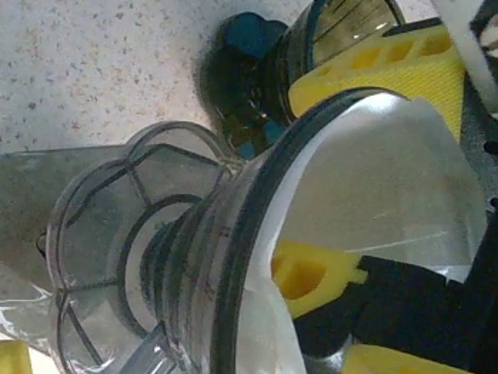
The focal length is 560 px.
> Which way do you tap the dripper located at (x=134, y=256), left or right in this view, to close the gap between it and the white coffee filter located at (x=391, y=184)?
right
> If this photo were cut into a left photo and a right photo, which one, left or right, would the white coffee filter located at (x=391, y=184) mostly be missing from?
left
